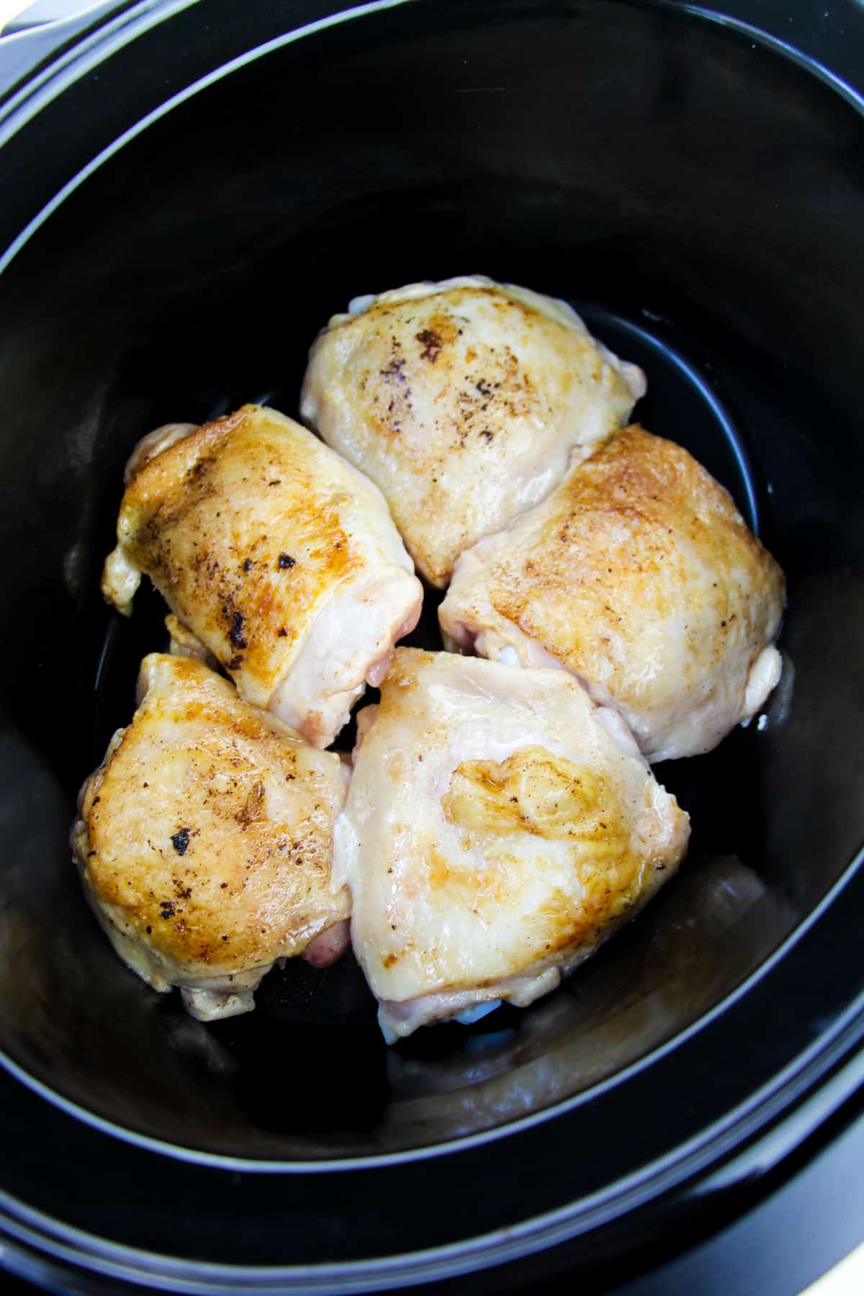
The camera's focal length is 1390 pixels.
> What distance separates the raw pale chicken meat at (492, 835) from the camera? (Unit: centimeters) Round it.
about 41 centimeters
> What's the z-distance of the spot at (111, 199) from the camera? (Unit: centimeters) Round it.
about 43 centimeters
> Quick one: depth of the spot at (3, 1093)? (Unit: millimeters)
about 370 millimeters
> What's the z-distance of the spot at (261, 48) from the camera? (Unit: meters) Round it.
about 0.42 meters
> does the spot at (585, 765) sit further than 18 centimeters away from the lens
yes
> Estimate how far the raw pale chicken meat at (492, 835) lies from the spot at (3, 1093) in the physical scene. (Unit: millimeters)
about 152 millimeters
